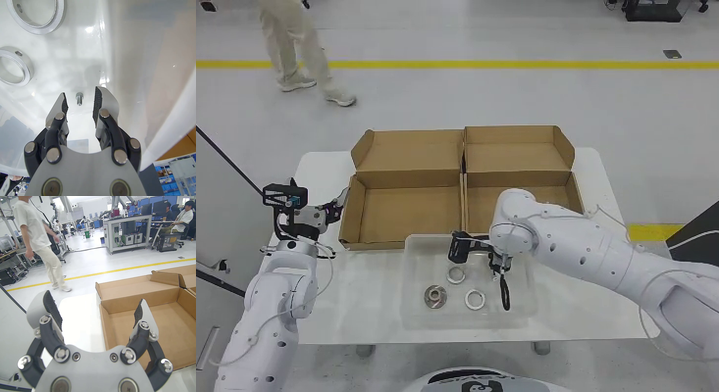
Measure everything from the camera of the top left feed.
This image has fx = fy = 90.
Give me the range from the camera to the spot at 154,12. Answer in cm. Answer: roughly 8.3 cm
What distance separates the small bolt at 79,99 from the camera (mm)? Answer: roughly 142 mm
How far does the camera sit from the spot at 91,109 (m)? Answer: roughly 0.179 m
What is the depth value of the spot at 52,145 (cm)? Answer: roughly 6.0 cm
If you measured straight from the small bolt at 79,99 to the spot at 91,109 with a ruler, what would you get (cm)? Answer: roughly 4.6 cm
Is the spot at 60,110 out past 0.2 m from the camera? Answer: no
